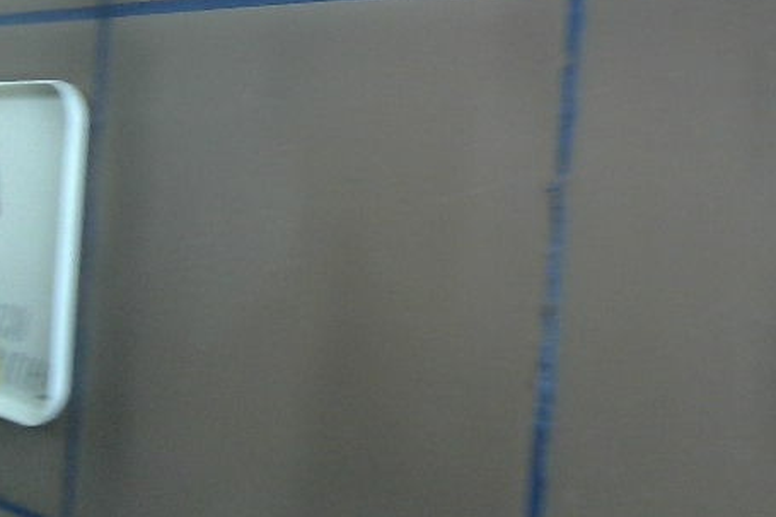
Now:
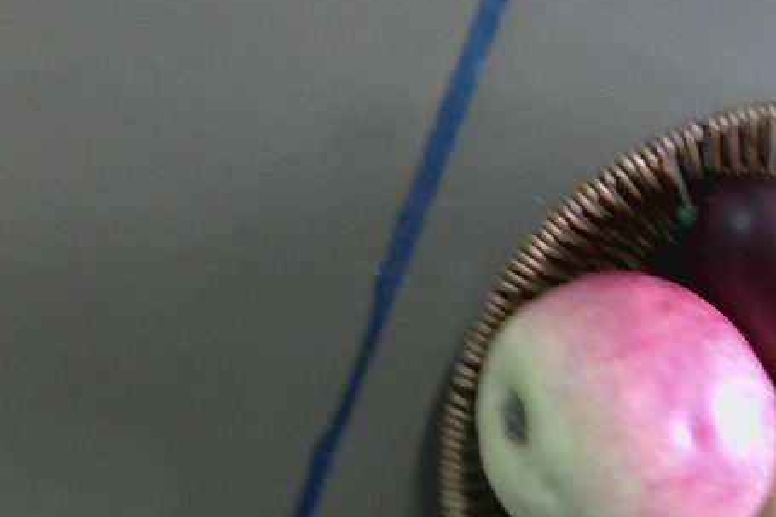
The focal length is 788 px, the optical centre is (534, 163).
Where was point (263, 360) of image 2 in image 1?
out of view
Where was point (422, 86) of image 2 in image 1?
out of view
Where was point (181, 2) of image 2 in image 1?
out of view
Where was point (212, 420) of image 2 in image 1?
out of view
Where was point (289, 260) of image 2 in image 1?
out of view
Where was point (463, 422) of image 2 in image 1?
out of view
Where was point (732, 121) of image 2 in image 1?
out of view
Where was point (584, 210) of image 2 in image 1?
out of view
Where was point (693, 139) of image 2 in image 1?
out of view
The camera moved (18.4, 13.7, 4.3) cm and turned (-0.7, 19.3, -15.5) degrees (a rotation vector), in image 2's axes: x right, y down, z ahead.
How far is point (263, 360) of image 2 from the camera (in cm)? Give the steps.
Match in image 1: out of view, so can't triangulate
Estimated depth ≈ 29.3 cm
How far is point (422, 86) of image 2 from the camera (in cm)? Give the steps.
Match in image 1: out of view, so can't triangulate
Estimated depth ≈ 29.6 cm
